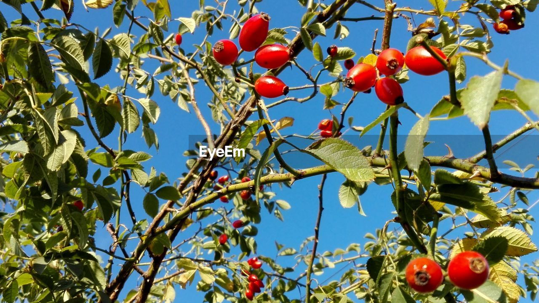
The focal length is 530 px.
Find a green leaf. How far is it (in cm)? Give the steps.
Position in the image: (342, 158)
Opposite edges: (313, 143), (374, 175)
Size in pixels = √((374 − 313)² + (175 − 143)²) = 69 px
Real size ≈ 2.8 cm
Depth = focal length × real size ÷ size in pixels = 530 × 2.8 ÷ 69 = 21.5 cm
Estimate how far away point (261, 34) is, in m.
0.246
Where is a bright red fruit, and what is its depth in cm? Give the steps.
Position in the image: (468, 270)
Opposite edges: (447, 273), (488, 266)
Size in pixels = √((488 − 447)² + (273 − 266)²) = 42 px
Real size ≈ 1.4 cm
Depth = focal length × real size ÷ size in pixels = 530 × 1.4 ÷ 42 = 17.7 cm
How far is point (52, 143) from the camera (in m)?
0.239
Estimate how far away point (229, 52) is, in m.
0.247
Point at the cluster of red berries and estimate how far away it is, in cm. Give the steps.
Position in the image: (456, 272)
Opposite edges: (406, 277), (488, 268)
Size in pixels = √((488 − 406)² + (277 − 268)²) = 82 px
Real size ≈ 2.8 cm
Depth = focal length × real size ÷ size in pixels = 530 × 2.8 ÷ 82 = 18.1 cm
